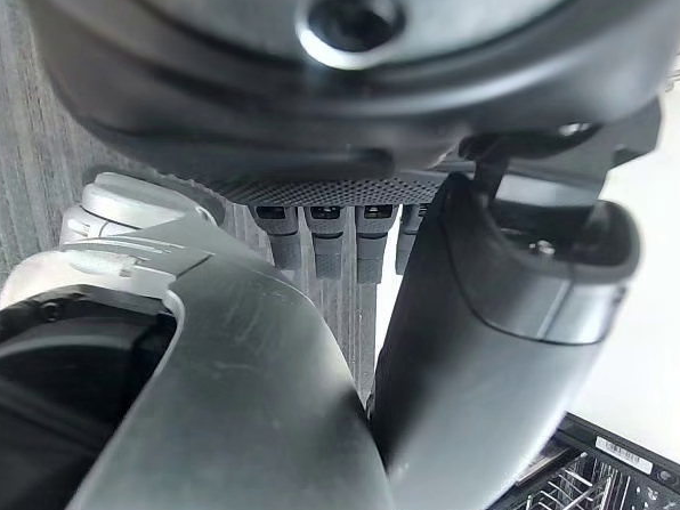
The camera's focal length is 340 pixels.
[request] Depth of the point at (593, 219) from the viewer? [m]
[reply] 0.060 meters
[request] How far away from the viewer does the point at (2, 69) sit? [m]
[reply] 0.414 meters
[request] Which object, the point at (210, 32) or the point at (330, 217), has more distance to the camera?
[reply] the point at (330, 217)
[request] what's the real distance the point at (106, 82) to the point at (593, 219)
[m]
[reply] 0.082 meters
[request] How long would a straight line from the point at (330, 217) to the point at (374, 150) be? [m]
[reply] 0.087 meters
